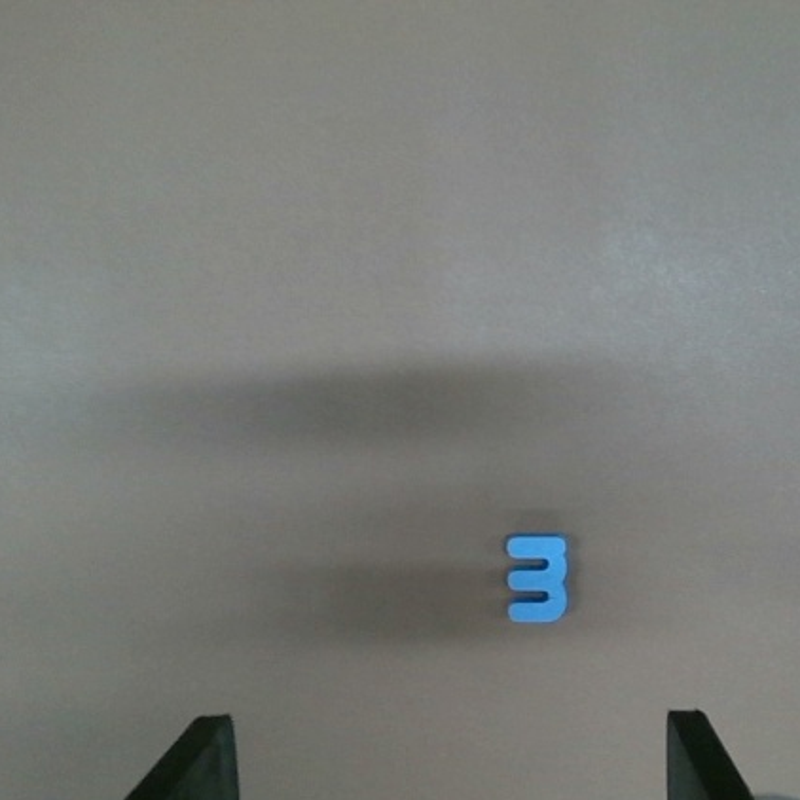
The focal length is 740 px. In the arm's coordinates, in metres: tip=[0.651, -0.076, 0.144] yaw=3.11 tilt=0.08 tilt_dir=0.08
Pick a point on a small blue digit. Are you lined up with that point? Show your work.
Small blue digit: at (545, 548)
Going straight down, the gripper lands at: (497, 556)
Offset right in the picture ≈ 0.020 m
Offset up in the picture ≈ 0.005 m
Picture right, in the arm's axes = (cos(yaw), sin(yaw)) = (cos(3.11), sin(3.11)) = (-1.000, 0.032)
Picture up, in the arm's axes = (-sin(yaw), cos(yaw)) = (-0.032, -1.000)
Move = offset right × picture right + offset up × picture up = 0.020 × (-1.000, 0.032) + 0.005 × (-0.032, -1.000) = (-0.020, -0.004) m
New position = tip + move = (0.651, -0.076) + (-0.020, -0.004) = (0.631, -0.080) m
Distance to move = √((-0.020)² + (-0.004)²) = 0.02040 m
Lined up (within 0.02 m)? 0.02040 ≥ 0.02, so no
